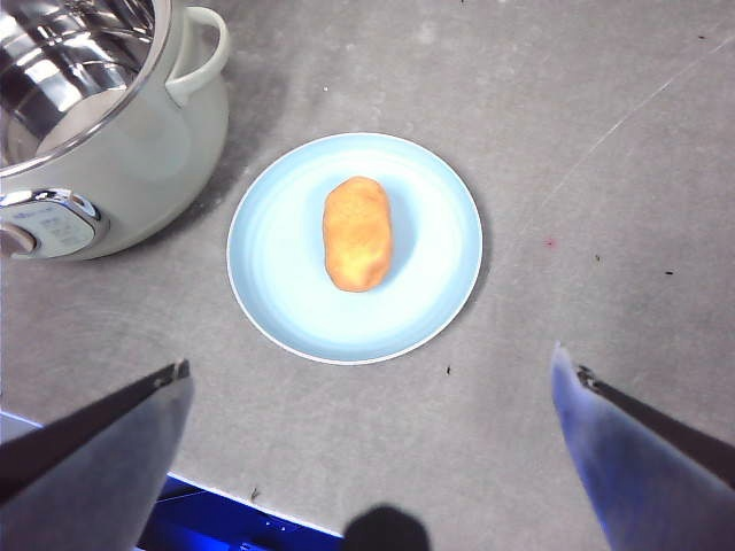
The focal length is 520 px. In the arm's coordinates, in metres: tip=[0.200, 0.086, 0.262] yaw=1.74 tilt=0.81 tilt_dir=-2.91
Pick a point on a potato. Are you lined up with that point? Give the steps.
Potato: pixel (357, 233)
Where the gripper would land, going straight down: (392, 464)
Error right in the image ~ -0.024 m
Error up in the image ~ 0.148 m
Image right, in the arm's axes = (cos(yaw), sin(yaw)) = (cos(1.74), sin(1.74)) = (-0.168, 0.986)
Image up, in the arm's axes = (-sin(yaw), cos(yaw)) = (-0.986, -0.168)
Move = error right * image right + error up * image up = -0.024 * (-0.168, 0.986) + 0.148 * (-0.986, -0.168) = (-0.142, -0.049) m
Target = tip + move = (0.200, 0.086) + (-0.142, -0.049) = (0.058, 0.037) m
Distance to move = sqrt((-0.142)**2 + (-0.049)**2) = 0.150 m
Lined up (within 0.02 m)? 0.150 >= 0.02, so no
